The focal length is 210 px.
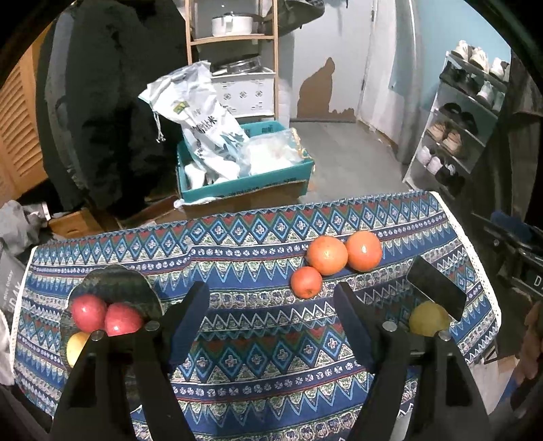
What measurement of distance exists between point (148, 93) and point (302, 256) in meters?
0.479

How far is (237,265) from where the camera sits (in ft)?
1.039

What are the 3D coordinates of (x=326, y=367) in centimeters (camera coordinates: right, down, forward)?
(7.7, 19.0, 23.2)

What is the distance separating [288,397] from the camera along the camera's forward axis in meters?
0.201

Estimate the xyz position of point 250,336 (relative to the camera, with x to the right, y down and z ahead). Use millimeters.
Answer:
(-25, 143, 252)

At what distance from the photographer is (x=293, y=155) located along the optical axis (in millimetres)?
526

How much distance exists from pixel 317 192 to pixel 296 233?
2.247ft

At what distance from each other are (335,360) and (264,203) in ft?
1.415

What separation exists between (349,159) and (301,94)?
0.675 metres

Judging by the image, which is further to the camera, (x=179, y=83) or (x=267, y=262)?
(x=179, y=83)

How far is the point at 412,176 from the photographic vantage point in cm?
102.9

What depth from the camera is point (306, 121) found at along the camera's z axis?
61.11 inches

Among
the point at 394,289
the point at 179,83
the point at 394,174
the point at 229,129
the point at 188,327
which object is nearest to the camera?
the point at 188,327

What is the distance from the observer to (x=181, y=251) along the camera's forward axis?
1.106 feet

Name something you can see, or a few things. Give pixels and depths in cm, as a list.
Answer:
- dark plate (115,283): 28.3 cm

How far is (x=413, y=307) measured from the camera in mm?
283

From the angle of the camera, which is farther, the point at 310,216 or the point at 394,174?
the point at 394,174

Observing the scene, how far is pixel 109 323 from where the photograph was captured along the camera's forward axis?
203 millimetres
